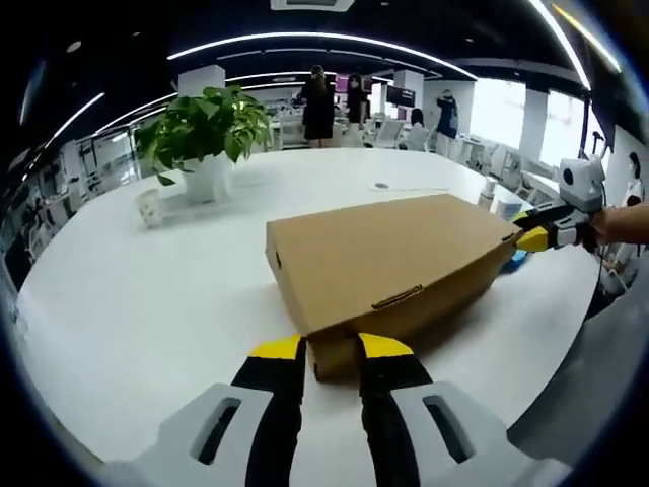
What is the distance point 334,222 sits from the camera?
20.7cm

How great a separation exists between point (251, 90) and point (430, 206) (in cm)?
702.5

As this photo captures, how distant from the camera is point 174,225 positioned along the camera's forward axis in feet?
1.319

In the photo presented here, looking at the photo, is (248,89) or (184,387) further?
(248,89)

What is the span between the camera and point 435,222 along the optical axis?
0.680ft

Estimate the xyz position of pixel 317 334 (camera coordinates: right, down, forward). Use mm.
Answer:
(-8, 51, 111)

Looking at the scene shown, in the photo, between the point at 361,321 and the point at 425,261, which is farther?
the point at 425,261

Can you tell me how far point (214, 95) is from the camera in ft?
1.081

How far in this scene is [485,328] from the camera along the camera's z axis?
0.209 m

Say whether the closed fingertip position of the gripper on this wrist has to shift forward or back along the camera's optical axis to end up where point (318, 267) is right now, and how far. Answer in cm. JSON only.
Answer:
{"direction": "forward", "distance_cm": 2.9}

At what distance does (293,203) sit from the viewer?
48.5 cm

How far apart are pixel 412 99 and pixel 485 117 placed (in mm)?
2467

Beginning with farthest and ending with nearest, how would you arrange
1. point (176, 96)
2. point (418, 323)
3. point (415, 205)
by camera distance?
point (176, 96)
point (415, 205)
point (418, 323)

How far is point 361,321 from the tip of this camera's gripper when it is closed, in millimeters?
21

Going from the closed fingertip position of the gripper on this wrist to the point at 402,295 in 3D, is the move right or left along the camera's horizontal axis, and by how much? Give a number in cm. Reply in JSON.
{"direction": "right", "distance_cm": 4.6}

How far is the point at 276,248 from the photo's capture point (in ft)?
0.589

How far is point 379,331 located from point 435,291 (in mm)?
50

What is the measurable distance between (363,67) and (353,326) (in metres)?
7.304

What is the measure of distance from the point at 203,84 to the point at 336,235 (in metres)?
5.985

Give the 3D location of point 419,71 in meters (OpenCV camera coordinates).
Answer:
(2.663, -5.209, 4.628)

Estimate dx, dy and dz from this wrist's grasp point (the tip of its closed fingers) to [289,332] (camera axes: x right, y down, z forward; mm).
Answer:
(-45, 49, 93)

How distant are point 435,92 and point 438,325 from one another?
7.294 metres

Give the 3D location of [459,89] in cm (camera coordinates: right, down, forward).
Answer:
(359.0, -427.1, 409.6)

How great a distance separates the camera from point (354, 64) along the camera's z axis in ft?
15.602

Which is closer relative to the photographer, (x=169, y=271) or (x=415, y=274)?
(x=415, y=274)

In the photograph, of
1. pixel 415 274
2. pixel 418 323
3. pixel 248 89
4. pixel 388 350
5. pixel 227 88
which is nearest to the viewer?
pixel 388 350

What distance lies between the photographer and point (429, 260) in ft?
0.505
